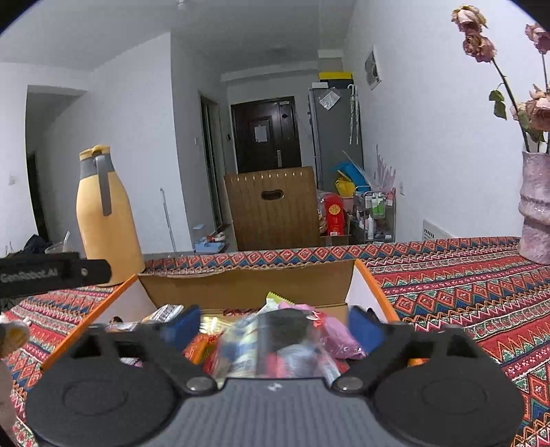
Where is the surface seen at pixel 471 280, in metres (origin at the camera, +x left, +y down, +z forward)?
(-0.334, 0.054, 0.342)

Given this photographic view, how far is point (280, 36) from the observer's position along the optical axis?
2.54 metres

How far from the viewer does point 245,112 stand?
4231 millimetres

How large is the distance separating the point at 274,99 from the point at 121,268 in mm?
4540

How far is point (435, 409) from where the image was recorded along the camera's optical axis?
4.0cm

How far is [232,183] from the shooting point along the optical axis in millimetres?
1048

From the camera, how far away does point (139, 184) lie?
257.4 centimetres

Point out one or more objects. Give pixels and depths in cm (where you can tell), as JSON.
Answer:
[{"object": "pink wrapper", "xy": [335, 335], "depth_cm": 22.4}, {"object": "blurred snack bag", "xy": [275, 340]}]

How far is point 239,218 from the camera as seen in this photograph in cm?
105.5

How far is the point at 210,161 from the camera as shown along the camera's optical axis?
3.48 meters

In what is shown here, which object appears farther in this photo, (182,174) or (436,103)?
(182,174)

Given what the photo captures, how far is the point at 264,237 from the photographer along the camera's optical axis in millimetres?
1081

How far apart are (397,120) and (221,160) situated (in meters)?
2.89

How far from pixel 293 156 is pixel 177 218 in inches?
103.34

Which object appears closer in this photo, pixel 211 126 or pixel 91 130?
pixel 91 130

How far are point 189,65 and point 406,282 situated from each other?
347.7cm

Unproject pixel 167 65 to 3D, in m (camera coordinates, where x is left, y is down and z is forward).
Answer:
(1.176, -1.992, 2.074)

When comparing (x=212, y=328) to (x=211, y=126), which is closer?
(x=212, y=328)
